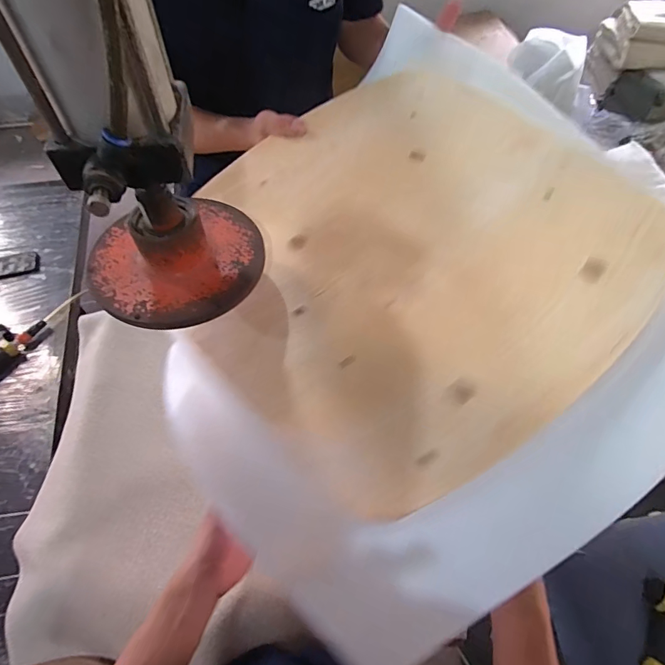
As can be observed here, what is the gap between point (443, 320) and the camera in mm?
354

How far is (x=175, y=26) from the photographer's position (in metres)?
0.544

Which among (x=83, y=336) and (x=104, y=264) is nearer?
(x=104, y=264)

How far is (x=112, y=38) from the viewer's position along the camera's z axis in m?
0.192

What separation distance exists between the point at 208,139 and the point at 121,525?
0.578 m

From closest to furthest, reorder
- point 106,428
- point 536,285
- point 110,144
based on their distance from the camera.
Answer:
point 110,144 → point 536,285 → point 106,428

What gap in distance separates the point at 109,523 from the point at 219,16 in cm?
73.6

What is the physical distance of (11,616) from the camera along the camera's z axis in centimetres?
57.0

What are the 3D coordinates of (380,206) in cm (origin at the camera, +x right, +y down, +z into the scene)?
(5.0, -12.9, 42.4)

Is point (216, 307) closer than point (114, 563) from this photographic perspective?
Yes

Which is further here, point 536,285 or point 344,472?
point 536,285

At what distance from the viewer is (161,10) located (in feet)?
1.718

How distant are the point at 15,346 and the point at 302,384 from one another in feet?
3.593

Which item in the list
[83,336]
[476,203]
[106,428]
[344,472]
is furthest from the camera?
[83,336]

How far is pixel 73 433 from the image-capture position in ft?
2.239

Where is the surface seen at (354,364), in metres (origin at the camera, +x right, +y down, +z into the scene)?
(0.020, 0.028, 0.350)

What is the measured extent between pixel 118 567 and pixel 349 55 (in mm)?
916

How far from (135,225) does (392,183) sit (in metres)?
0.258

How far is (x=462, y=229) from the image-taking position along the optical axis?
0.392 metres

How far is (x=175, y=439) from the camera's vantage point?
415 millimetres

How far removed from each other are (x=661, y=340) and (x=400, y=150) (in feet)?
1.047

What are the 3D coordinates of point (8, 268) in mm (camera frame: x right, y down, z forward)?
(-978, -190, 1250)

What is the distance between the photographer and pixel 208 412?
39.3cm
